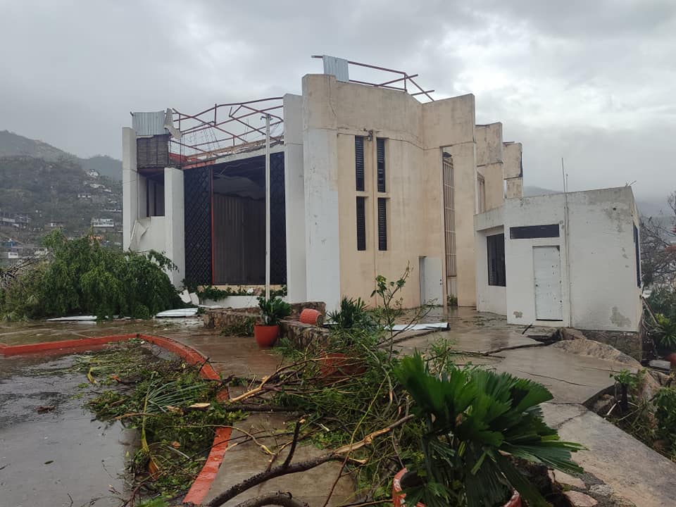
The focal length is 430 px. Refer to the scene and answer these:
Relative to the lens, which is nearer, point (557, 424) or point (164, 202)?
point (557, 424)

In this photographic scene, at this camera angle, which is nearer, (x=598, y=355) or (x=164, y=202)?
(x=598, y=355)

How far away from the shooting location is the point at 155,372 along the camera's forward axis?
227 inches

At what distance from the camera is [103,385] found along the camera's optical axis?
6180mm

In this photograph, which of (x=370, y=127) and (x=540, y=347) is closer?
(x=540, y=347)

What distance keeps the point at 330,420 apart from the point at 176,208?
64.9 ft

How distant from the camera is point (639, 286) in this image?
11.5 metres

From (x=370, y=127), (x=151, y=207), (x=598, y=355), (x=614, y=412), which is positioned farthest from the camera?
(x=151, y=207)

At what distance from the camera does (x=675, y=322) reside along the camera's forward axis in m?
12.8

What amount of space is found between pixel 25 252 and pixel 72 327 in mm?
31246

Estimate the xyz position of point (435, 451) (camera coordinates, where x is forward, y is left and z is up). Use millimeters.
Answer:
(2229, -503, -1022)

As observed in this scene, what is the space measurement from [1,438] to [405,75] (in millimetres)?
17113

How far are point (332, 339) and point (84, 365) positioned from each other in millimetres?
5076

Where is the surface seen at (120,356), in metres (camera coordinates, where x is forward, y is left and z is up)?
(8.43, 4.24, -2.01)

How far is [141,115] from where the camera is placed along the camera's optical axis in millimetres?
22062

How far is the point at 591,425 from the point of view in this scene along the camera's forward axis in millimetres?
3875

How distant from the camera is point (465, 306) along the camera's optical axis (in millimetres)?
17406

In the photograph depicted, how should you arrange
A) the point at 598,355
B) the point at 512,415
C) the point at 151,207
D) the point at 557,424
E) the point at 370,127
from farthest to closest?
the point at 151,207 > the point at 370,127 > the point at 598,355 > the point at 557,424 > the point at 512,415

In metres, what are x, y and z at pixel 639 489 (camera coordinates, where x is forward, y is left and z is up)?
(2.79, -1.94, -1.52)

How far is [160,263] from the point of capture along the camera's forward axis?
60.0ft

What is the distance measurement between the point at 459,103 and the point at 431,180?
11.0 feet

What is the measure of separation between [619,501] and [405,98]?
17.1 metres

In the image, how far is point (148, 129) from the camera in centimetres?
2222
